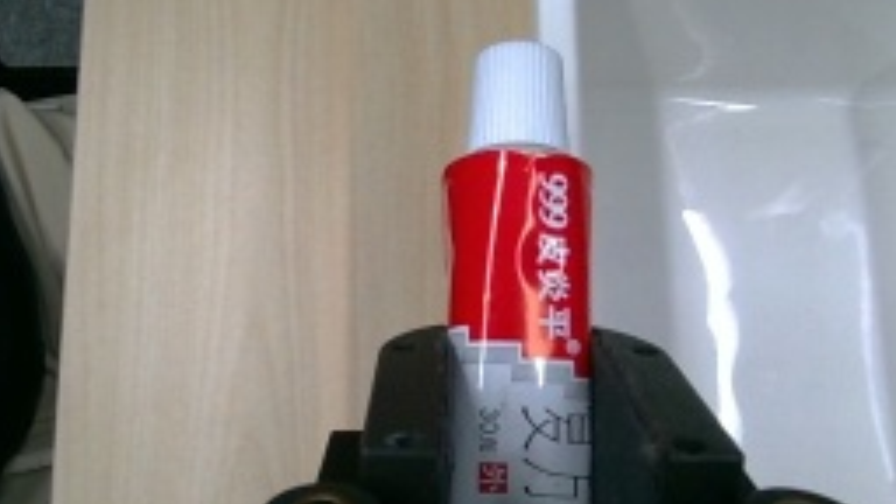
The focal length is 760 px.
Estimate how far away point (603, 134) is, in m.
0.28
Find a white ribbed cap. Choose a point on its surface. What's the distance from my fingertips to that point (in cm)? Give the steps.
Where the fingertips would meet: at (500, 376), depth ≈ 11.2 cm
White ribbed cap: at (519, 68), depth ≈ 12.2 cm
Forward = object depth − fingertip depth = 12.2 − 11.2 = 1.0 cm
Right of the fingertips ≈ 0.4 cm
Down from the fingertips ≈ -4.9 cm
Straight-line distance = √(forward² + right² + down²) = √(1.0² + 0.4² + (-4.9)²) = 5.0 cm
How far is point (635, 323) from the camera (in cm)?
26.8
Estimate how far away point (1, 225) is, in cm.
35.7
